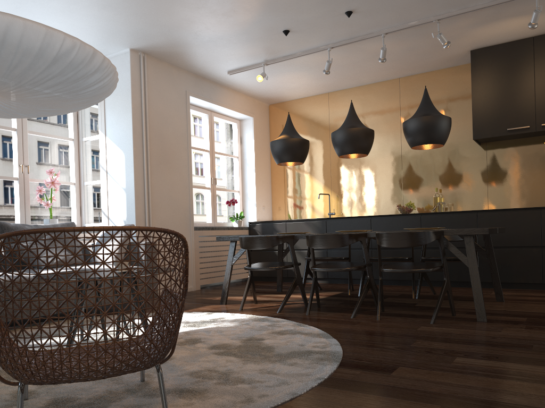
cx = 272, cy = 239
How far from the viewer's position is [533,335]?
9.59 feet

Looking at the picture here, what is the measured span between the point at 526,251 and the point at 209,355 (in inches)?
156

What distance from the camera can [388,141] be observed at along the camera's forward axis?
21.6ft

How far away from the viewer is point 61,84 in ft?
7.93

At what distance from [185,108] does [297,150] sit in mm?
1970

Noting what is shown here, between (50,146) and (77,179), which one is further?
(50,146)

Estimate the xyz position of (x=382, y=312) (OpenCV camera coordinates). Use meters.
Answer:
(0.92, 0.61, 3.95)

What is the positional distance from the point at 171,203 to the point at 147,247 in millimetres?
1207

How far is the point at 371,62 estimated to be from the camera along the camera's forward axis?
19.2 ft

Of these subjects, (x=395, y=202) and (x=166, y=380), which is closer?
(x=166, y=380)

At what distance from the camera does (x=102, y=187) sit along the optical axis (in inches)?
216

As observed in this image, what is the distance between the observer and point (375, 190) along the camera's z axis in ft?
21.9

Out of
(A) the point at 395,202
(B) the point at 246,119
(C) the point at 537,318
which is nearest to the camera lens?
(C) the point at 537,318

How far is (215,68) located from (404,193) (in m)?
3.00

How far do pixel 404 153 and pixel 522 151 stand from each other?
143cm

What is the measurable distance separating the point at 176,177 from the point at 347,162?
8.41 ft

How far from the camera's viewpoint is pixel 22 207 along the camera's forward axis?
510 centimetres

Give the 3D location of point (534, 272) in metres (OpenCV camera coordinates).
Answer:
(2.81, 0.36, 5.04)

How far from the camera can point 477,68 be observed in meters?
5.50

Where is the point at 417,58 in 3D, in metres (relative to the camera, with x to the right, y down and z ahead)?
(1.78, -2.22, 5.77)

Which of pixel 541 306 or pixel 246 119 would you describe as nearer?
pixel 541 306

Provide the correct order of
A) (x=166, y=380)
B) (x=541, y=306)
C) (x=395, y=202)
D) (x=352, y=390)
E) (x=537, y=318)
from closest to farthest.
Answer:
(x=352, y=390), (x=166, y=380), (x=537, y=318), (x=541, y=306), (x=395, y=202)

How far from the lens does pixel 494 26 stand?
4914 mm
